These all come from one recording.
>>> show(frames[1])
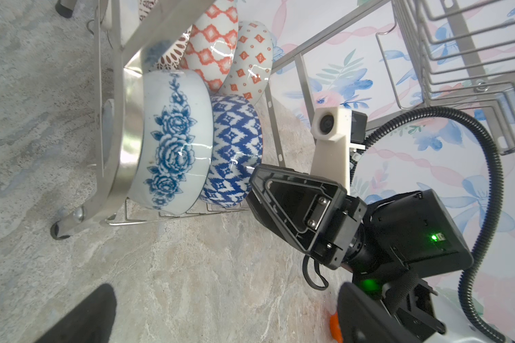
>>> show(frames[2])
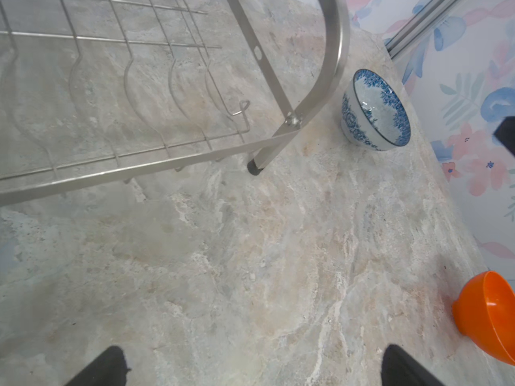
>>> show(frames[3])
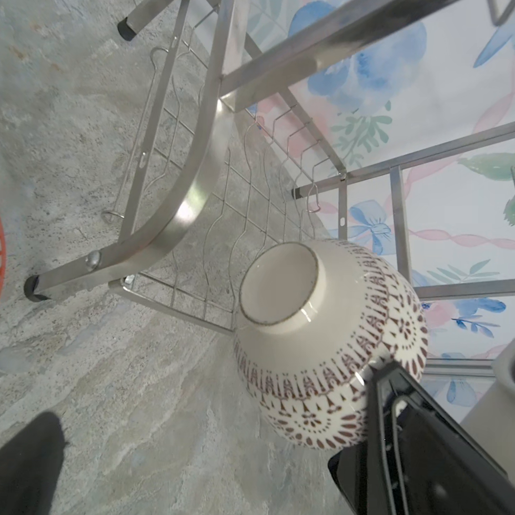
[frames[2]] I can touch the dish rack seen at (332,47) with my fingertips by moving 5.6 cm right, 9.8 cm up and 14.6 cm forward.
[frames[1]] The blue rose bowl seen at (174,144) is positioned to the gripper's left.
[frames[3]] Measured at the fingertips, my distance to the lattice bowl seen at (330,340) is 8.4 cm.
